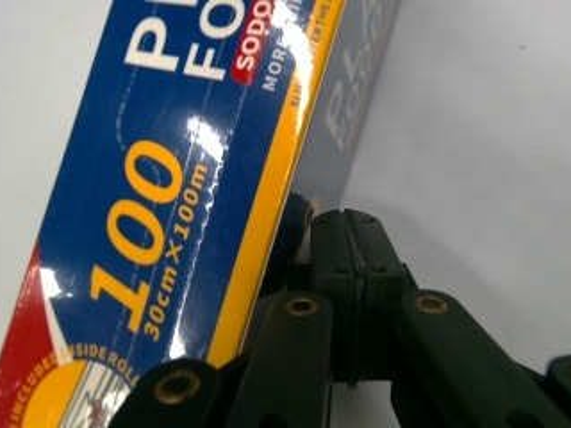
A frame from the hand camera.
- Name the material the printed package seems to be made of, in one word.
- Cardboard
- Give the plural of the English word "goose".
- Geese
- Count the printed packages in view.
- Just one
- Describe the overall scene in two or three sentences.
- A long, mostly blue package with yellow and red areas and printed lettering lies at an angle on a pale, plain surface. A black mechanical gripper reaches in from the bottom of the view, right up against the package's side.
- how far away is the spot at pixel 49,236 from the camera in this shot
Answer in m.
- 0.10 metres
